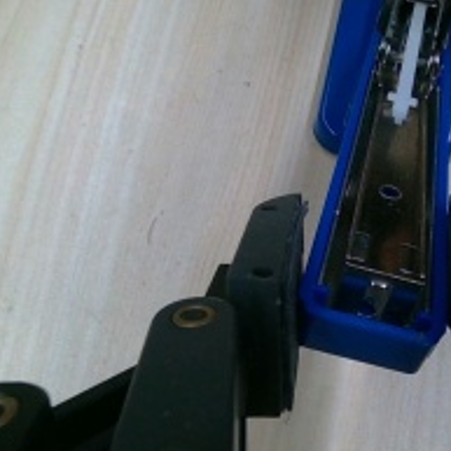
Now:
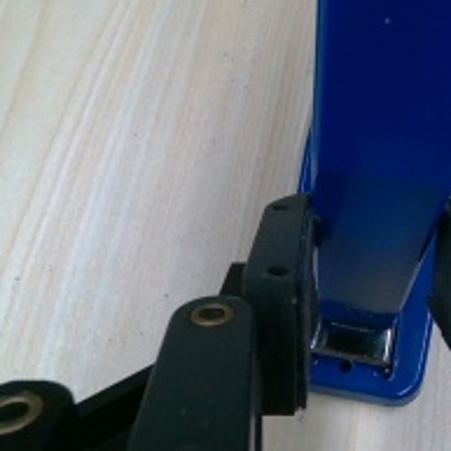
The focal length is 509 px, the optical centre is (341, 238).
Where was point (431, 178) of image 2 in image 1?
on the gripper
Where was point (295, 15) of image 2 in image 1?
out of view
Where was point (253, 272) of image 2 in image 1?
on the gripper
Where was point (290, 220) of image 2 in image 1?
on the gripper
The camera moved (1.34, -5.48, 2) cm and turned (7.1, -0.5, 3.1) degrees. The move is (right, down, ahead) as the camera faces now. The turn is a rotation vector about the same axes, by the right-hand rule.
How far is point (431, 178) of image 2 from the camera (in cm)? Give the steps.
Same point in image 1: it moves with the camera, so can't triangulate
Depth by eye ≈ 8.7 cm
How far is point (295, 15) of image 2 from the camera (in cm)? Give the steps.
Same point in image 1: out of view, so can't triangulate
Depth by eye ≈ 22.1 cm
